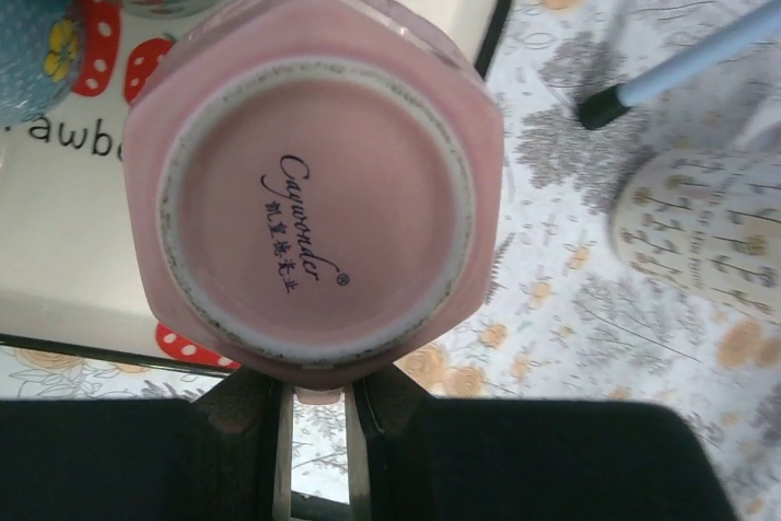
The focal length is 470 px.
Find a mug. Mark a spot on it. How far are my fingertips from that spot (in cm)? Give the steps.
Where the fingertips would meet: at (324, 322), depth ≈ 14.9 cm
Mug: at (314, 135), depth ≈ 6.7 cm
Forward = object depth − fingertip depth = 6.7 − 14.9 = -8.2 cm
Right of the fingertips ≈ 0.0 cm
Down from the fingertips ≈ -3.7 cm
Total distance = √(forward² + right² + down²) = √((-8.2)² + 0.0² + (-3.7)²) = 9.0 cm
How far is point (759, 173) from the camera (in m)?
0.237
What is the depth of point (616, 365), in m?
0.355
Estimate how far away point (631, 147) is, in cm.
29.9
